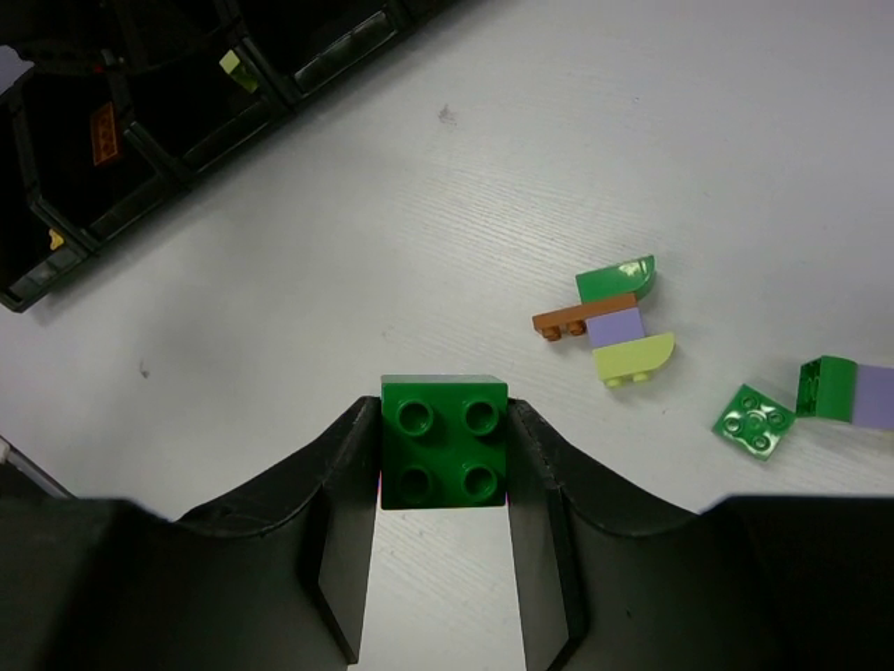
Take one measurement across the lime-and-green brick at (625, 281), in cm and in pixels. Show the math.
Actual span ≈ 4.5 cm
Endpoints: (580, 293), (656, 274)
Span in the image = √((656 - 580)² + (293 - 274)²) = 78 px
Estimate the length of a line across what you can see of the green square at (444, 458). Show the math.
Actual span ≈ 3.2 cm
Endpoints: (444, 376), (444, 506)
Span in the image = 506 - 376 = 130 px
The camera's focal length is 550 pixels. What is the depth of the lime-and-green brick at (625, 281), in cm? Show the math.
Distance from the camera = focal length · actual span / span in the image = 550 · 4.5 / 78 = 31.7 cm
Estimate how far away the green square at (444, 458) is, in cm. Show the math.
Distance from the camera = focal length · actual span / span in the image = 550 · 3.2 / 130 = 13.5 cm
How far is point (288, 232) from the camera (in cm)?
46.9
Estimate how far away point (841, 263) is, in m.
0.315
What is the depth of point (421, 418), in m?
0.134
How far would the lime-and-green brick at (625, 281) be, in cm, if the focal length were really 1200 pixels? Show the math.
Distance from the camera = focal length · actual span / span in the image = 1200 · 4.5 / 78 = 69.2 cm
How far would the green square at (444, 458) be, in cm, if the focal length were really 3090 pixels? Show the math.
Distance from the camera = focal length · actual span / span in the image = 3090 · 3.2 / 130 = 76.1 cm
